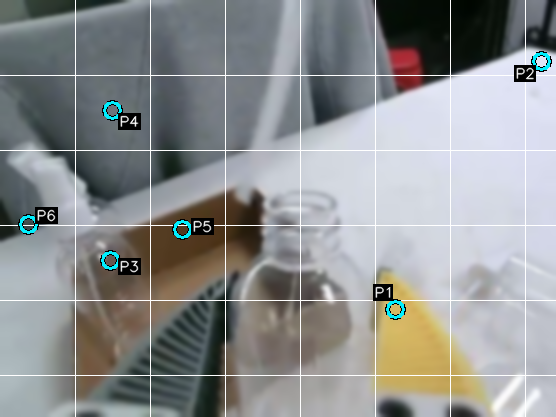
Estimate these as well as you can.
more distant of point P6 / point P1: Point P6
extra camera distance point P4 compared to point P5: 8 centimetres
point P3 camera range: 23 centimetres
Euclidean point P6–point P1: 44 centimetres
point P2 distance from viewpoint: 63 centimetres
